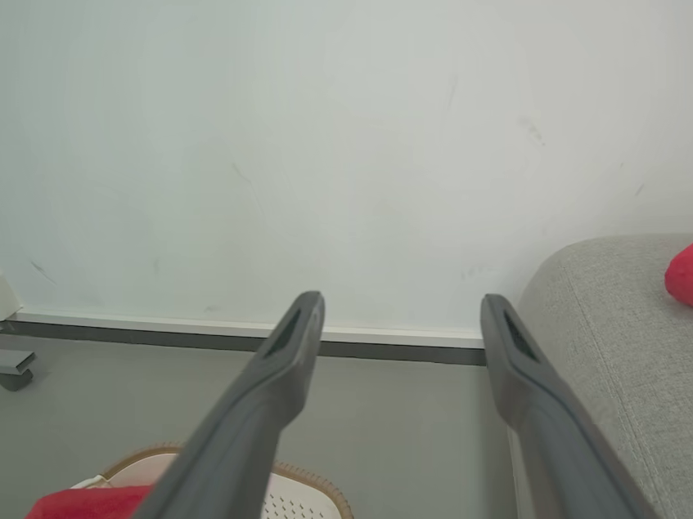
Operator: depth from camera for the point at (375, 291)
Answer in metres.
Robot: 0.693 m
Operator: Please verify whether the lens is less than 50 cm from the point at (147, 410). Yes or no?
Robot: no
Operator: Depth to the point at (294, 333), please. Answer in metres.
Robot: 0.094 m
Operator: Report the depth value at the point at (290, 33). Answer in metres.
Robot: 0.531 m
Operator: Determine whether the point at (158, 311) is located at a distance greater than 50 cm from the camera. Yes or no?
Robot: yes
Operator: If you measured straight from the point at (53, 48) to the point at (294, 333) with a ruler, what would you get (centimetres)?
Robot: 73.5 cm
